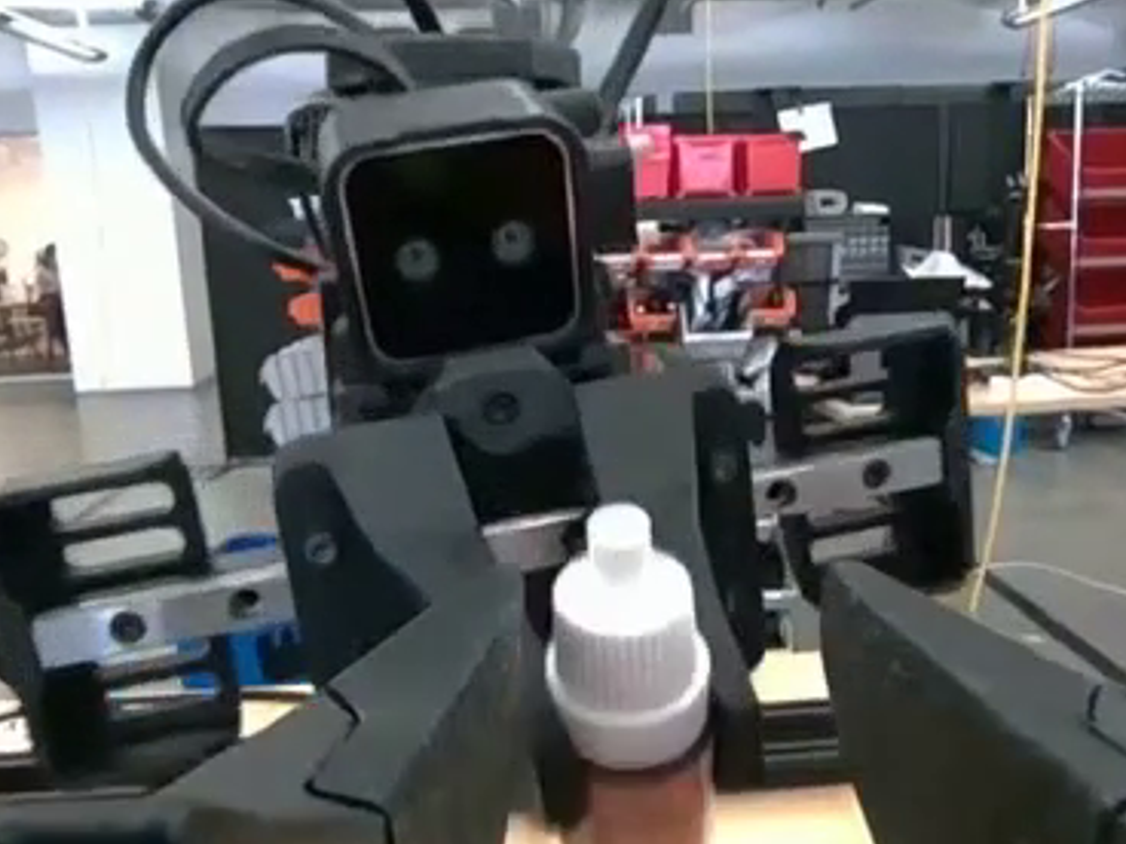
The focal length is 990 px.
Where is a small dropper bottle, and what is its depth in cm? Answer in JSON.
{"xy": [625, 643], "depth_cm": 9.8}
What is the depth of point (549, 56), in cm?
24.4
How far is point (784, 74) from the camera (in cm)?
485.8
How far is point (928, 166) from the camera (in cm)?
462.0
